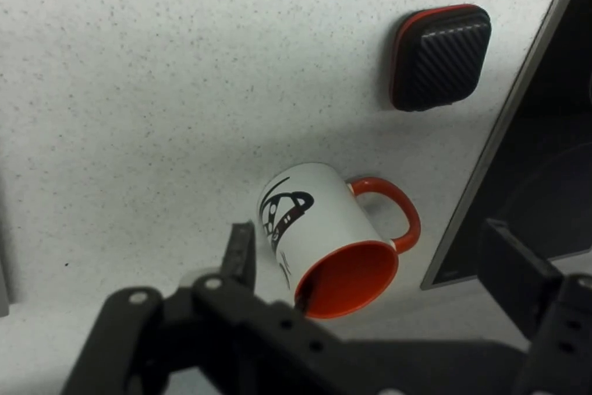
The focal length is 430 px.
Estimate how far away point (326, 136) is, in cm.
34.7
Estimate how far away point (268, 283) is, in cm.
44.0
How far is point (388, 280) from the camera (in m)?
0.330
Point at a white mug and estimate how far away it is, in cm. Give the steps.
Location: (342, 270)
Edges: (315, 162), (373, 299)
Size in pixels = sqrt((373 - 315)**2 + (299 - 162)**2) = 149 px
Actual size ~ 11.9 cm
Distance = focal length * actual size / size in pixels = 430 * 11.9 / 149 = 34.3 cm
